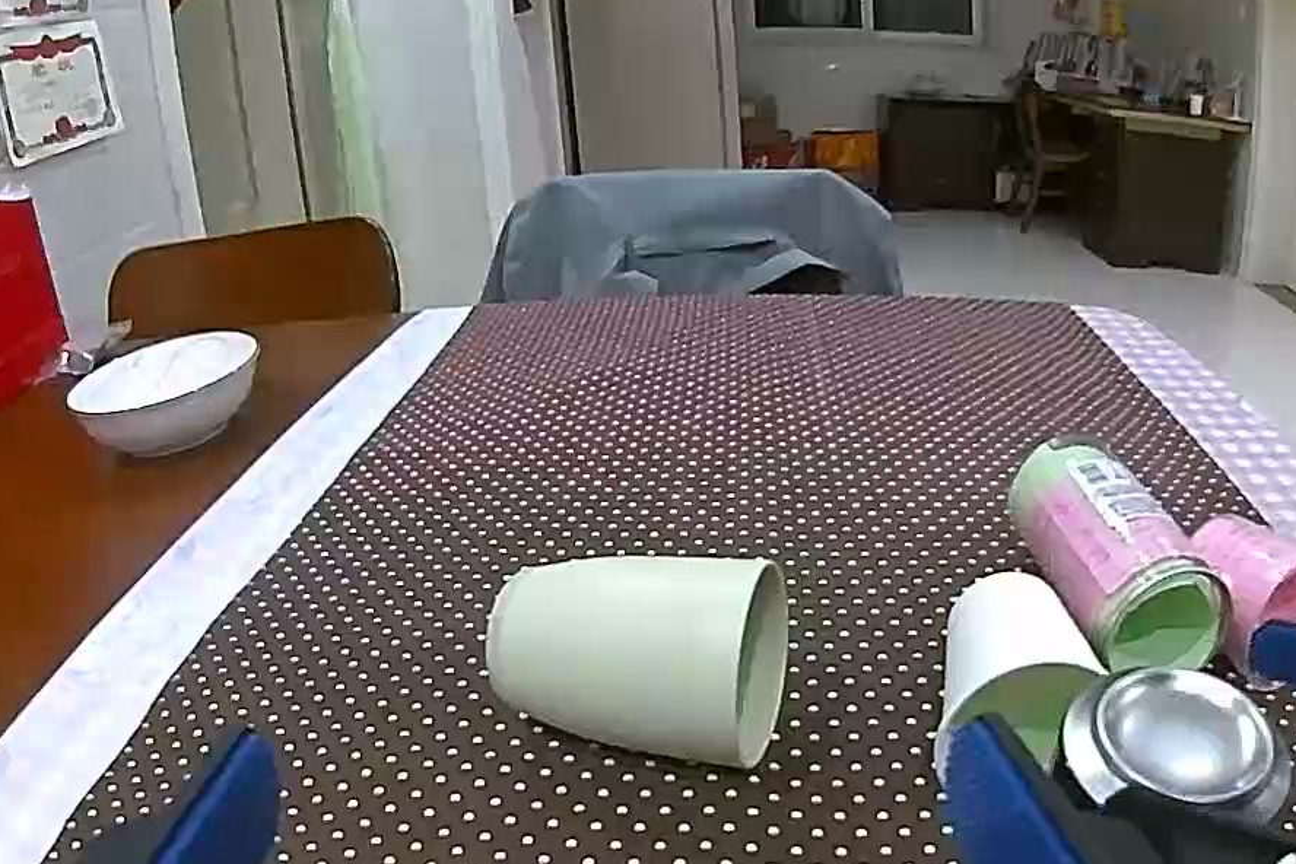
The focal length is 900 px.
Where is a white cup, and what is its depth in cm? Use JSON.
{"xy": [629, 653], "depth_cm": 31.4}
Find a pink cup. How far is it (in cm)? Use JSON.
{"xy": [1277, 580], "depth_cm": 30.5}
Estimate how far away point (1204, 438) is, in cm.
54.2
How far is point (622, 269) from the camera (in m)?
1.09
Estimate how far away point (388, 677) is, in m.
0.40
